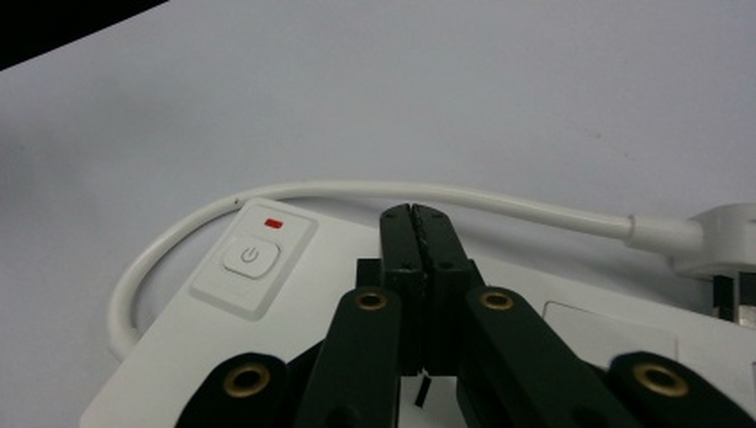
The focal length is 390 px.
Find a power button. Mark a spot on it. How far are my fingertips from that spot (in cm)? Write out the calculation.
Where the fingertips would meet: at (408, 236), depth ≈ 11.2 cm
Power button: at (250, 255), depth ≈ 12.2 cm
Ahead = object depth - fingertip depth = 12.2 - 11.2 = 1.0 cm
Right of the fingertips ≈ -4.9 cm
Down from the fingertips ≈ 0.7 cm
Straight-line distance = sqrt(ahead^2 + right^2 + down^2) = sqrt(1.0^2 + (-4.9)^2 + 0.7^2) = 5.0 cm
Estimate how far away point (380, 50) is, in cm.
24.4
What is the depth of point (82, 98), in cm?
26.2
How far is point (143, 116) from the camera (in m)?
0.236
